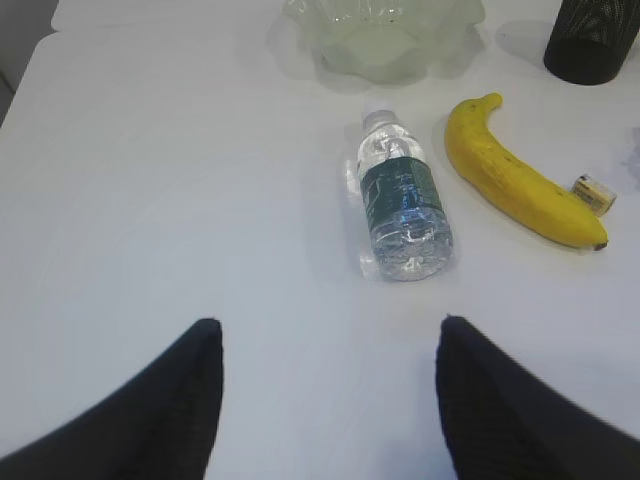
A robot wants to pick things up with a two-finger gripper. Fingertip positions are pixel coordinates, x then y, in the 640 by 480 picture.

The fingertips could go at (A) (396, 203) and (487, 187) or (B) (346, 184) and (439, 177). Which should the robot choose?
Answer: B

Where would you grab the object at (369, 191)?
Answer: [[346, 184], [437, 174]]

